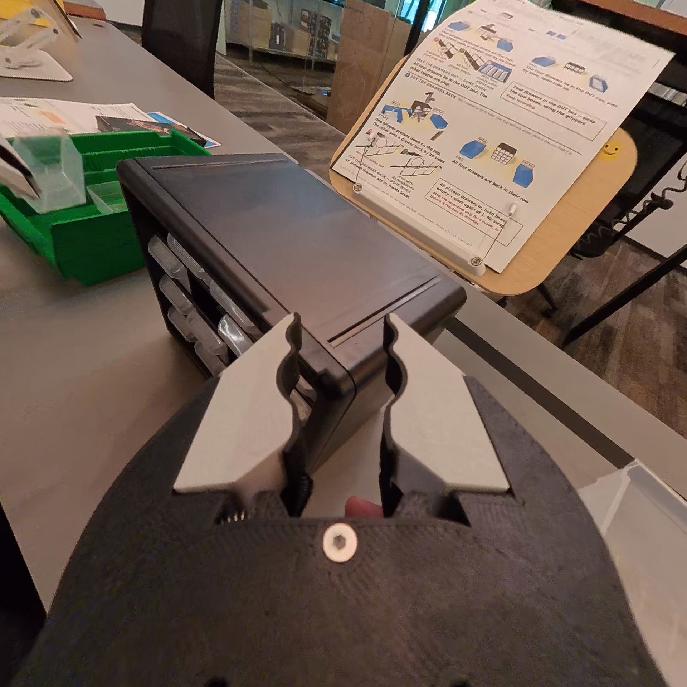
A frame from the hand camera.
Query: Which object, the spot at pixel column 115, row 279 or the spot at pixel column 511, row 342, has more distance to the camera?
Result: the spot at pixel column 511, row 342
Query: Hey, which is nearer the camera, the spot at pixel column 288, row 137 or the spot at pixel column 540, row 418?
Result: the spot at pixel column 540, row 418
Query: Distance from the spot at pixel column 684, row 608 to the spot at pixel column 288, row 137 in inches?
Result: ~134.1 in
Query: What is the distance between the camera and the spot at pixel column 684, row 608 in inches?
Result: ~13.1 in
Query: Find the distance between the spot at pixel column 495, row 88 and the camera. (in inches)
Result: ~14.9 in
